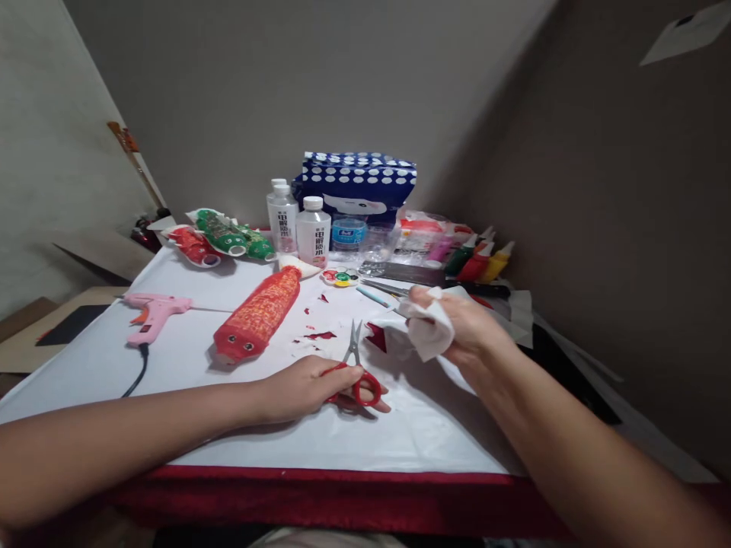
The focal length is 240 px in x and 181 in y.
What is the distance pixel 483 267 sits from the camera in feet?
1.634

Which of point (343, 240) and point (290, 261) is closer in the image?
point (290, 261)

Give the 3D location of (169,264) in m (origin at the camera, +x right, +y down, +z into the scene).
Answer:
(-0.430, -0.028, 0.453)

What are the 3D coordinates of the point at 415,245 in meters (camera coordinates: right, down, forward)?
(0.106, -0.086, 0.572)

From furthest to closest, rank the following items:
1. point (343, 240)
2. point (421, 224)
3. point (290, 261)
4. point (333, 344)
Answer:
point (421, 224) > point (343, 240) > point (290, 261) > point (333, 344)

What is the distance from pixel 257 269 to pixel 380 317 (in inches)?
11.23

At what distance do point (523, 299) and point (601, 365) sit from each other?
0.479 feet

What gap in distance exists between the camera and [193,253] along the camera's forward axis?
1.356ft

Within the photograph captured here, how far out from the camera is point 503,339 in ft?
0.797

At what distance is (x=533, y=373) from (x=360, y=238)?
37.5 cm

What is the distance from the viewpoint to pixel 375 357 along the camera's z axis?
0.320 meters

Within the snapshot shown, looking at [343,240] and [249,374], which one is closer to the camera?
[249,374]

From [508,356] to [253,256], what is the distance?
46.2 cm

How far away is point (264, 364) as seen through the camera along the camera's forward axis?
278 millimetres

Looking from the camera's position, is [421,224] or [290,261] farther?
[421,224]

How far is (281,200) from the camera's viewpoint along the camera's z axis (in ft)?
1.541

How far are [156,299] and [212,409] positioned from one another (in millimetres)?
271

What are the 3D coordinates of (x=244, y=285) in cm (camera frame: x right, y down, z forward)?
(-23.1, 2.9, 42.1)

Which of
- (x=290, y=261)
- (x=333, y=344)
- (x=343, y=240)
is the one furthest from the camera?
(x=343, y=240)

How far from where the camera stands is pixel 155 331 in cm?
28.4

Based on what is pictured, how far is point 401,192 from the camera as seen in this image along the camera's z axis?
47.0cm

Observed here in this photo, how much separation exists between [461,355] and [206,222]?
1.646ft

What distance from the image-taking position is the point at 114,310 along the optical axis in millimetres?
328
